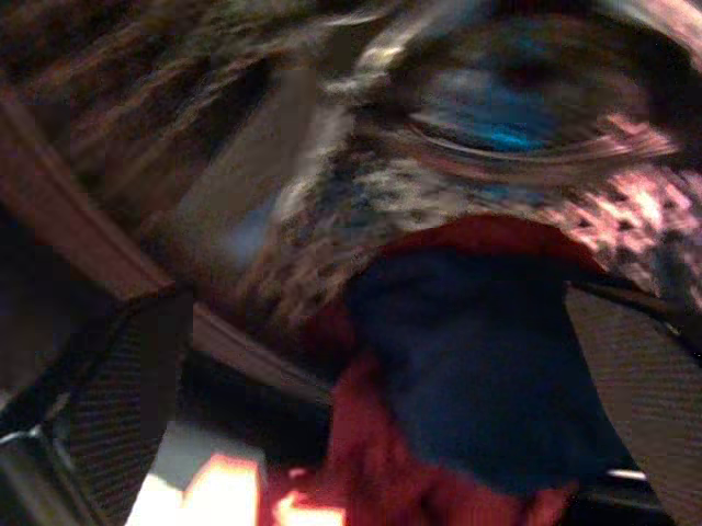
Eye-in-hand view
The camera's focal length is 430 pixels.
Please verify whether the lens is less than 0.5 m from point 436,489.
Answer:
Yes
Please verify whether the lens is less than 0.082 m from point 558,483.
Answer:
No
Please verify whether the lens is less than 0.4 m from point 355,401.
Answer:
Yes
